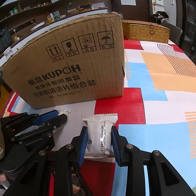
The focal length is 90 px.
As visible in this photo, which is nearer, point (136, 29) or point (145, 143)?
point (145, 143)

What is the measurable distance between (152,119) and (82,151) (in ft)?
0.44

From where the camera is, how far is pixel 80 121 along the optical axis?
0.17 m

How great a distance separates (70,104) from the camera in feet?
0.66

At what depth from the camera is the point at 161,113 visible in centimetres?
14.9

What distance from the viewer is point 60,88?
157 millimetres

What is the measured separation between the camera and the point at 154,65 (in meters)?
0.23

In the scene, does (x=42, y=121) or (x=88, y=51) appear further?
(x=42, y=121)

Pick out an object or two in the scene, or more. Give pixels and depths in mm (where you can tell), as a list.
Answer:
- sweet (64, 112)
- box (73, 67): 122 mm
- silver-white snack packet (99, 132): 106 mm
- lid (145, 23)
- worktop (173, 93): 166 mm

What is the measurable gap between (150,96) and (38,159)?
21.0cm

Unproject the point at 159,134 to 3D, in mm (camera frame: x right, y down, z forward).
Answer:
(107, 62, 128)

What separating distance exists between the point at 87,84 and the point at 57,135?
115 mm

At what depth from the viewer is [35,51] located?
0.09 meters

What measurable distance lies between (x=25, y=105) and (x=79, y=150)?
28.1cm

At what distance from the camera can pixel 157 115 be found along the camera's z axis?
14.8 cm

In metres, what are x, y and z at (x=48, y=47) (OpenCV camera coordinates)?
(-0.061, -0.063, 0.090)

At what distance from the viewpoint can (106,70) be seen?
0.13 metres
